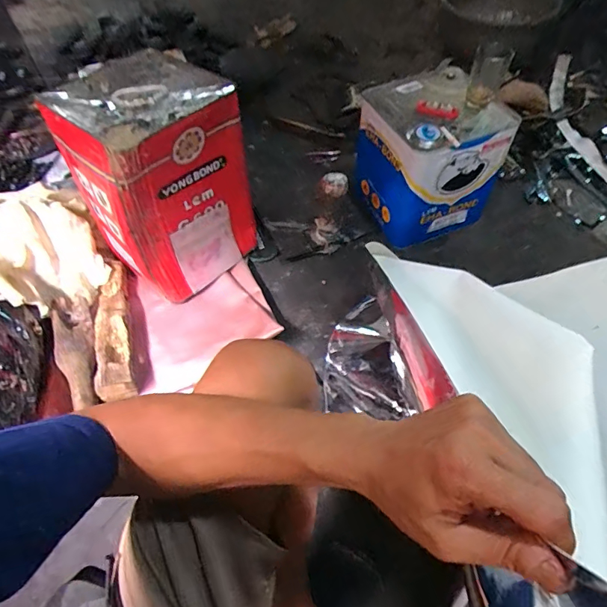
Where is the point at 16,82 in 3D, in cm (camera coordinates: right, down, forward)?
(-102.4, -78.7, 154.2)

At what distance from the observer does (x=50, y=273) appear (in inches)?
31.69

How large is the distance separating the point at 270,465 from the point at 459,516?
128 mm

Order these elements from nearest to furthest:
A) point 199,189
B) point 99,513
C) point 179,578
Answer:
point 179,578, point 99,513, point 199,189

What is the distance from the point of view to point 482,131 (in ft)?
2.629

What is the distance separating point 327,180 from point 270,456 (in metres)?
0.641

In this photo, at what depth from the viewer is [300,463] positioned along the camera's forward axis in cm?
29.2

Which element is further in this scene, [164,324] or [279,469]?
[164,324]

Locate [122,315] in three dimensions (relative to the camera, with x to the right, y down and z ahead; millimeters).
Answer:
(-325, 22, 775)

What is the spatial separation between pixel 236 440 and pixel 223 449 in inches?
0.44

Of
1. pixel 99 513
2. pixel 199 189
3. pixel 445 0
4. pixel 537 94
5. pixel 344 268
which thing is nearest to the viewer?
pixel 99 513

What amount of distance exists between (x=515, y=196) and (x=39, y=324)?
1063 millimetres

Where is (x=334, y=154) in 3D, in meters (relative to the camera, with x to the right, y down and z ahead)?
(0.085, -0.411, 1.192)

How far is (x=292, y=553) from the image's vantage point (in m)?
0.560

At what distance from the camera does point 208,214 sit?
2.694 feet

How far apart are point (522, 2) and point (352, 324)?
1.393 m

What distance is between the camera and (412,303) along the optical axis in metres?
0.661

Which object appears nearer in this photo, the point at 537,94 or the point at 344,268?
the point at 344,268

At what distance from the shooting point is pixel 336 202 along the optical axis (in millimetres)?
952

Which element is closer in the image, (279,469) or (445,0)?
(279,469)

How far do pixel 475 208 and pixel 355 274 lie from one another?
12.06 inches

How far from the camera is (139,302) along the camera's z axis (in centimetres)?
84.8

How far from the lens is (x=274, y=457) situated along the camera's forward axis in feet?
0.986
